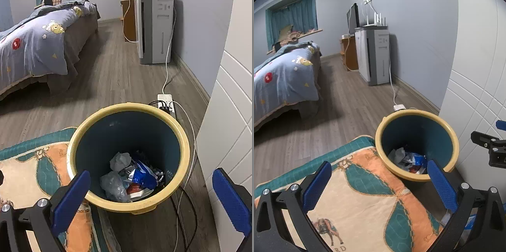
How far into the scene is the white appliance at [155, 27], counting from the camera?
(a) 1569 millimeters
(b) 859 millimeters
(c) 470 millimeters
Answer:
(b)
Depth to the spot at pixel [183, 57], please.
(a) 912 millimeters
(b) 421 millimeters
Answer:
(a)
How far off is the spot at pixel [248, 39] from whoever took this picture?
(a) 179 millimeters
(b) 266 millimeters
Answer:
(a)
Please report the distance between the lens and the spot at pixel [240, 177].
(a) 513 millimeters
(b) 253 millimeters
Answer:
(b)
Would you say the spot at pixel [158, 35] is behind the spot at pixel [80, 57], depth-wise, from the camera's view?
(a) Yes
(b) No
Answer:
(b)
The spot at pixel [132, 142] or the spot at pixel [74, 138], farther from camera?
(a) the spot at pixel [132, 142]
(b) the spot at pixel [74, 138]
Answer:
(a)
